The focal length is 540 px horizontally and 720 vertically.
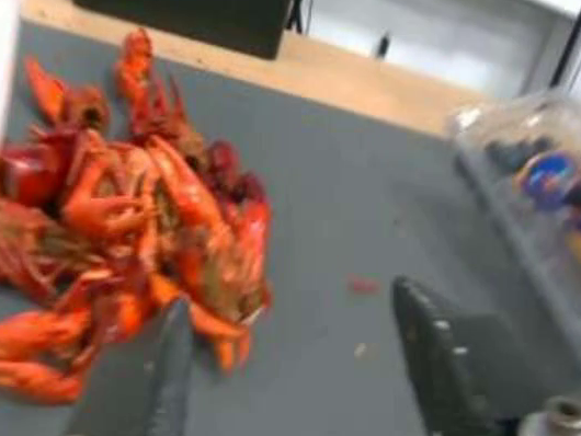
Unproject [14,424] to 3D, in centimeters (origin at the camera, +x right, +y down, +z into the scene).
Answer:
(-9.5, 5.3, 17.2)

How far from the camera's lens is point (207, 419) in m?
0.20

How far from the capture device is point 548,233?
366mm

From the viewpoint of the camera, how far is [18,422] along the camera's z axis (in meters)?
0.17

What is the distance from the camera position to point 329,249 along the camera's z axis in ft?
1.03

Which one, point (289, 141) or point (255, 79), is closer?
point (289, 141)

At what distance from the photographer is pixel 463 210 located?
0.40 meters

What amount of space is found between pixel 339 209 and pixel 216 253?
148mm

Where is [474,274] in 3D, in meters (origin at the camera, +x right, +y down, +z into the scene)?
(0.112, 0.027, 0.336)

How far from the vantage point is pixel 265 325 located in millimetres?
246

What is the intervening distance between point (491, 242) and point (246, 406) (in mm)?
234

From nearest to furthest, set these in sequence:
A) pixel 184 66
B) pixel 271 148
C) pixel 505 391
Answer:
pixel 505 391 < pixel 271 148 < pixel 184 66

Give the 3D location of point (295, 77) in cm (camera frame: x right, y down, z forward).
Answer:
(0.4, -11.1, 58.9)

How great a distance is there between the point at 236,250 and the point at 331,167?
19.1 centimetres

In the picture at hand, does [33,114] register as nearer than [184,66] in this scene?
Yes

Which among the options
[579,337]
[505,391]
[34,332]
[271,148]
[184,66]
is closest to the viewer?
[505,391]

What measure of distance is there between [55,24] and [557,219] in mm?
455

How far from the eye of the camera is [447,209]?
1.313 feet

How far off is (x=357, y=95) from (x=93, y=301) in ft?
1.44

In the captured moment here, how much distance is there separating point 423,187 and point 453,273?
9.8cm

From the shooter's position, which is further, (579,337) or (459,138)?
(459,138)

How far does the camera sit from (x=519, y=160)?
42.2 cm

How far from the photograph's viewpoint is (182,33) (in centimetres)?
59.6
